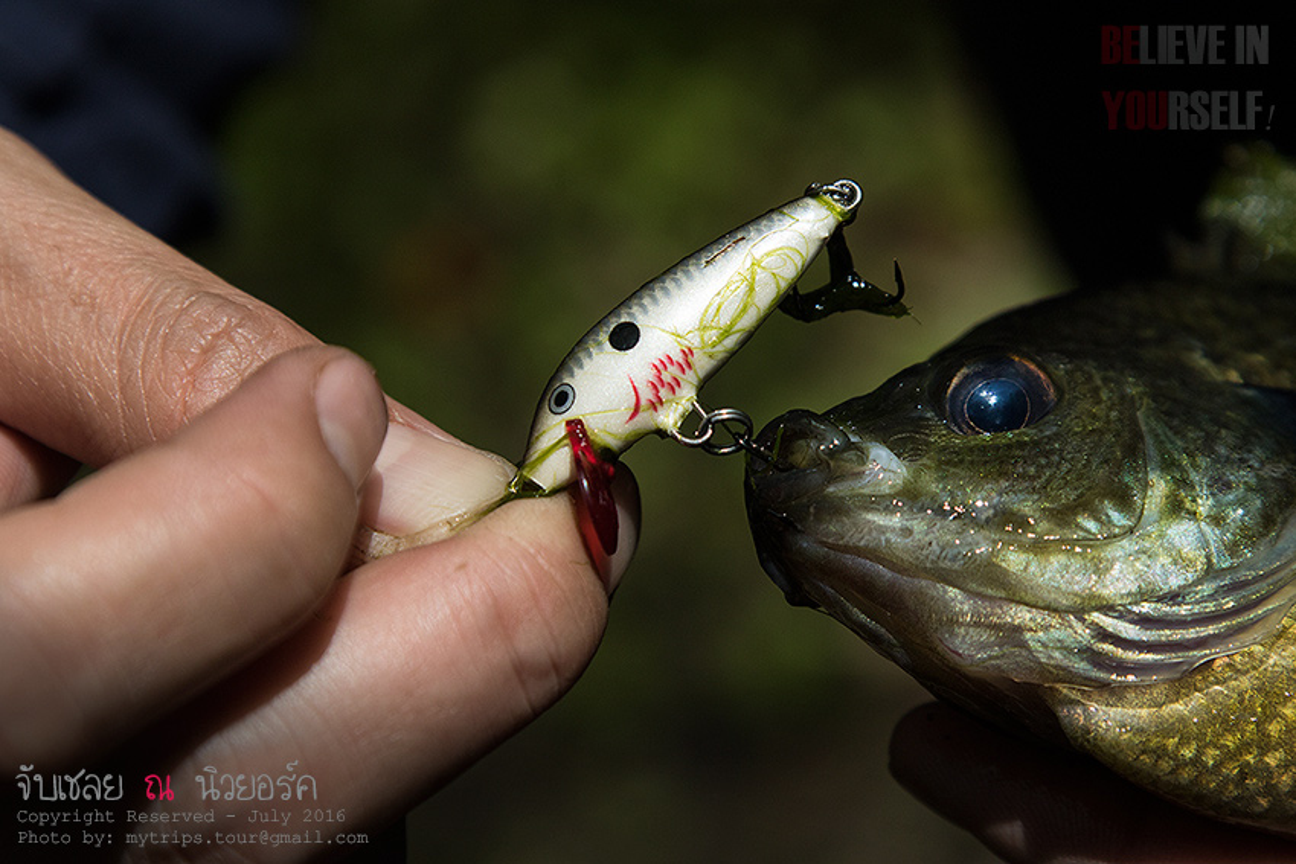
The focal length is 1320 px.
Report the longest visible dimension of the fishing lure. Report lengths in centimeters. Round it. 4
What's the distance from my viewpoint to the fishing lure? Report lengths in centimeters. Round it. 13
